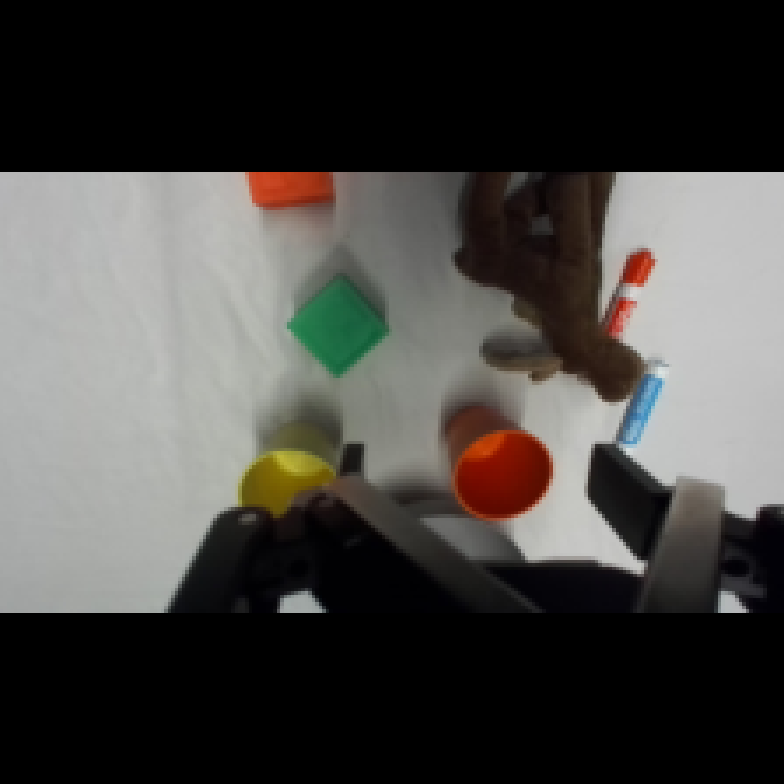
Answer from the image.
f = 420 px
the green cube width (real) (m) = 0.06
